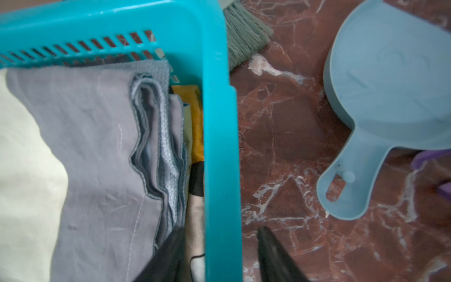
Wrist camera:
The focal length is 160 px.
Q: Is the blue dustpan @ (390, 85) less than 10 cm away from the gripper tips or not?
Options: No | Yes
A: No
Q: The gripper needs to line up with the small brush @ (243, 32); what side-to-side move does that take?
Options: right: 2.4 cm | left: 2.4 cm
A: right: 2.4 cm
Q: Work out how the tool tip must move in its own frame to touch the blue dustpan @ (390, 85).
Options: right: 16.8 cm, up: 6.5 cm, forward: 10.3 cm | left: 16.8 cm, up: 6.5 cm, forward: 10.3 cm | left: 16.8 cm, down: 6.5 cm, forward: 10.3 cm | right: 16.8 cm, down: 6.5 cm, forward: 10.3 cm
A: right: 16.8 cm, up: 6.5 cm, forward: 10.3 cm
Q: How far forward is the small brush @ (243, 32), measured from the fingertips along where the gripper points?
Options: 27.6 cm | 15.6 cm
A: 15.6 cm
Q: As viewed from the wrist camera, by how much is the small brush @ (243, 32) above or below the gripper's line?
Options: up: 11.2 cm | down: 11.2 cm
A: up: 11.2 cm
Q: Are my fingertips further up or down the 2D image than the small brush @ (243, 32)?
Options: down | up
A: down
